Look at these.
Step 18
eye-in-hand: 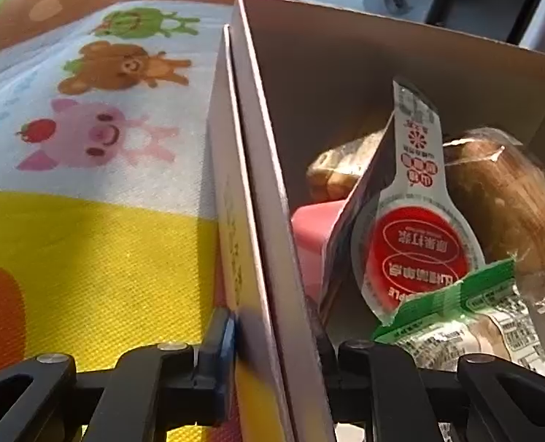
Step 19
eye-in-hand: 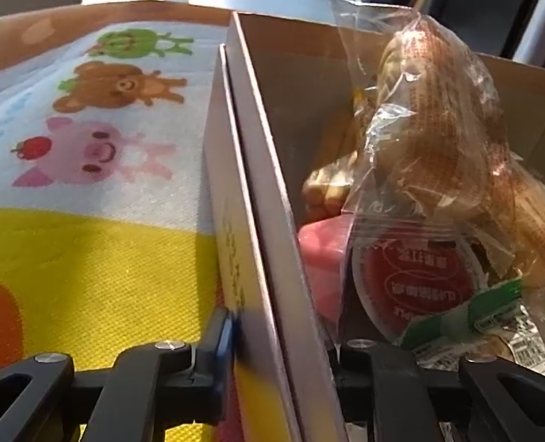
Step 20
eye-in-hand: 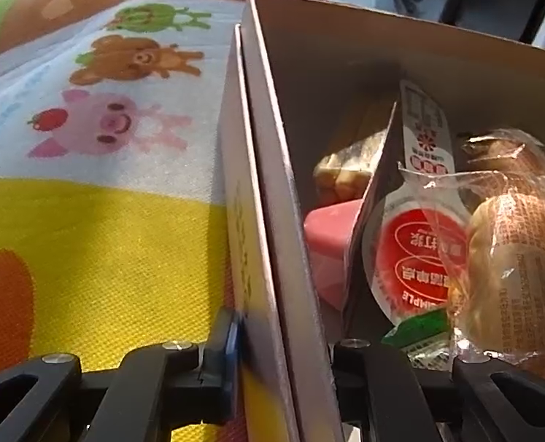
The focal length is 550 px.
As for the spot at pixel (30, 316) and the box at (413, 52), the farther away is the box at (413, 52).
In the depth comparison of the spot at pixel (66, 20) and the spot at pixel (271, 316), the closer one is the spot at pixel (271, 316).
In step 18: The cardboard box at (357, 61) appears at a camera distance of 25 centimetres.
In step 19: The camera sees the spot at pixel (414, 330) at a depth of 17 centimetres.
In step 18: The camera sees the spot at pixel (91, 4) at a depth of 36 centimetres.
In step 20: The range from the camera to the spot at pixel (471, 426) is 8 centimetres.
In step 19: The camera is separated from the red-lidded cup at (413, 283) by 17 centimetres.
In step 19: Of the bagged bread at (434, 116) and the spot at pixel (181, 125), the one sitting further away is the spot at pixel (181, 125).
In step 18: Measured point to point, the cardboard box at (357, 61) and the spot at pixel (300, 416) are 19 centimetres apart.
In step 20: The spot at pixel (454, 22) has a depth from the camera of 117 centimetres.
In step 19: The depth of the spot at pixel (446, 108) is 18 centimetres.
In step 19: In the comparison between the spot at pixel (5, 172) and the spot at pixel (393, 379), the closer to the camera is the spot at pixel (393, 379).
